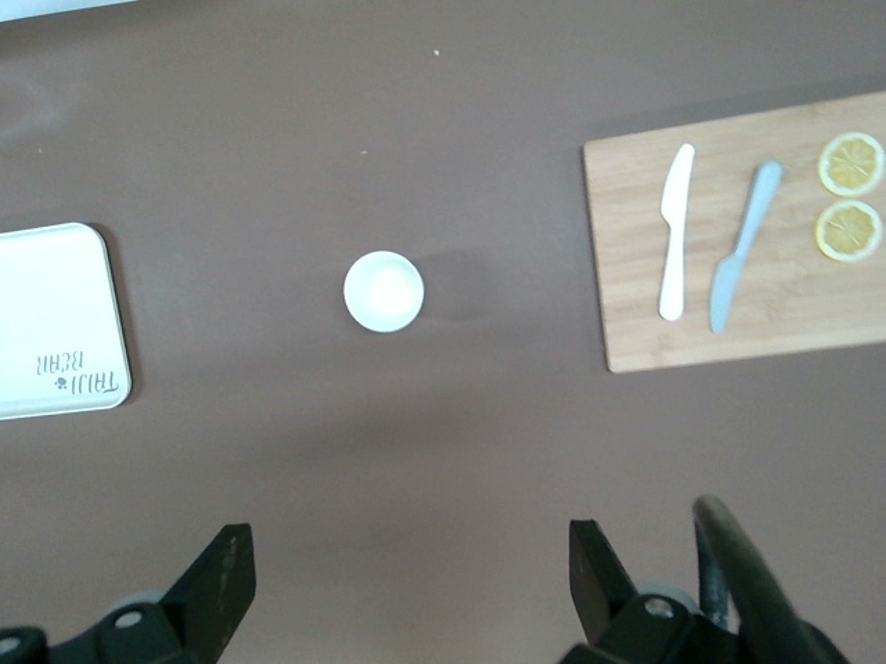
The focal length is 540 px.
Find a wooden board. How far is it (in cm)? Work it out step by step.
Location: (800, 300)
Edge pixels: (733, 118), (760, 354)
Size in the image = sqrt((760 - 733)^2 + (354 - 118)^2) = 238 px
Physical size: about 23.7 cm
Depth = focal length * physical size / size in the image = 540 * 23.7 / 238 = 53.8 cm
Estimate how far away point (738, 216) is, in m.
0.527
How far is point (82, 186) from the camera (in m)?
0.615
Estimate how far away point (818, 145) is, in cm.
51.2
